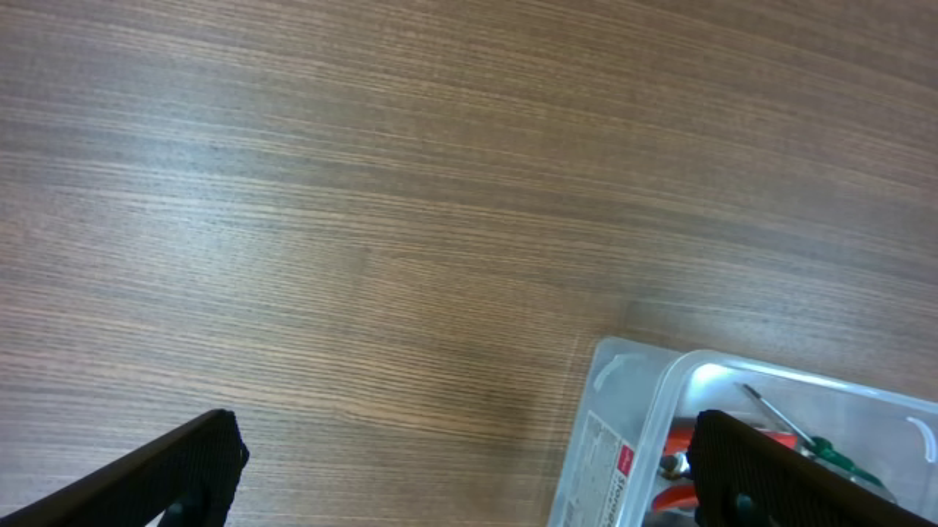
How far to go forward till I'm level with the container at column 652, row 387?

approximately 0.092 metres

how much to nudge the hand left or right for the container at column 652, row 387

right: 0.081 metres

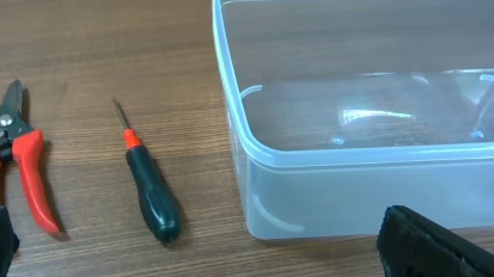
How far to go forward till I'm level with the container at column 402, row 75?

approximately 0.273 metres

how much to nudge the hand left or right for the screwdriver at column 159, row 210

left: 0.025 metres

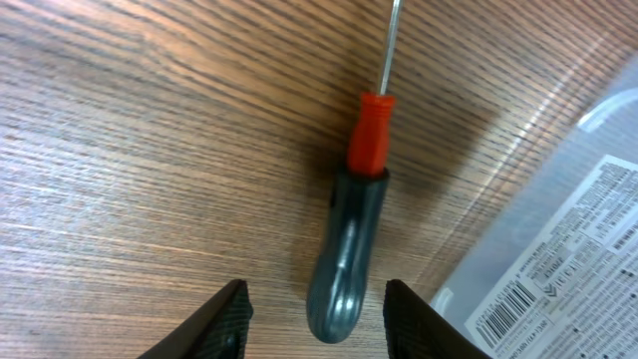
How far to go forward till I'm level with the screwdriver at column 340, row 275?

approximately 0.017 metres

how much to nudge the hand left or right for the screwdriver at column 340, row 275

right: 0.008 metres

